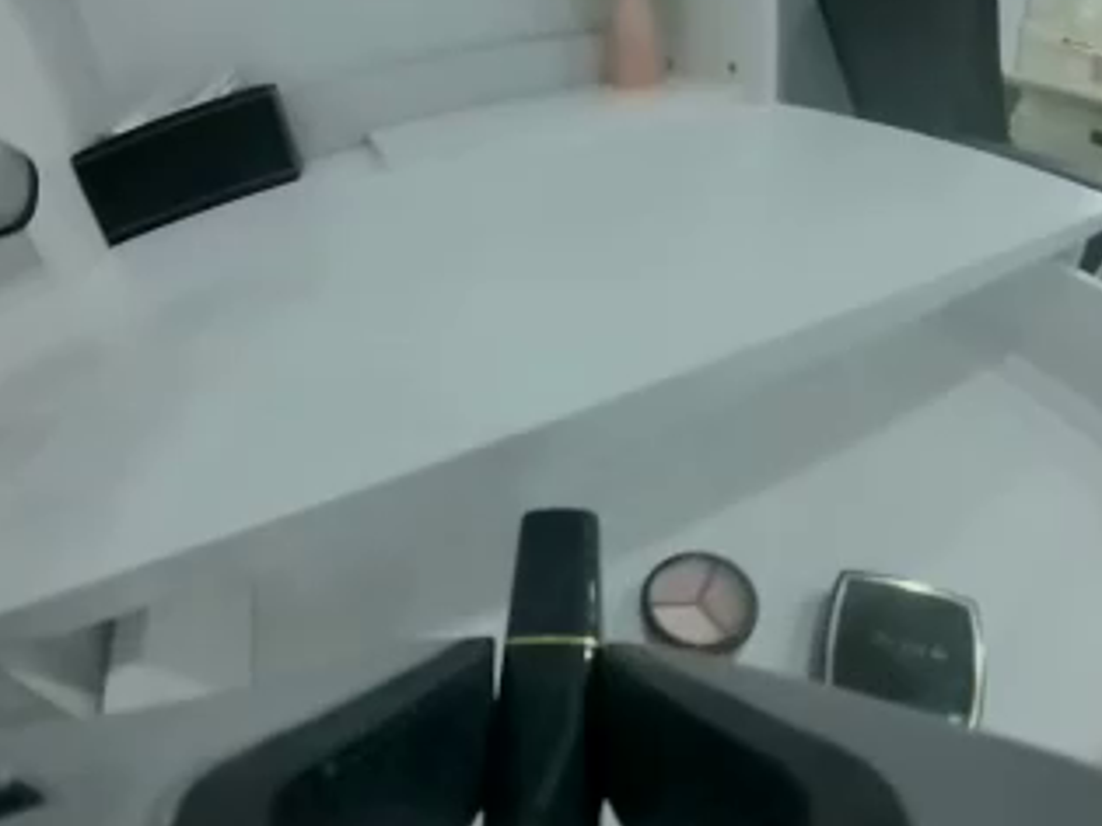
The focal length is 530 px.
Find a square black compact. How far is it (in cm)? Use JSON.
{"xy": [900, 642], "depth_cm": 17.4}
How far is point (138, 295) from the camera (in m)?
0.286
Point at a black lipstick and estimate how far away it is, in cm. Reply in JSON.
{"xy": [551, 673], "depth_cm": 10.7}
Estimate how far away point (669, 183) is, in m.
0.301
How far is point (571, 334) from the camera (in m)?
0.174
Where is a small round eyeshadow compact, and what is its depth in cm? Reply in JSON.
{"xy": [701, 603], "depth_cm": 20.7}
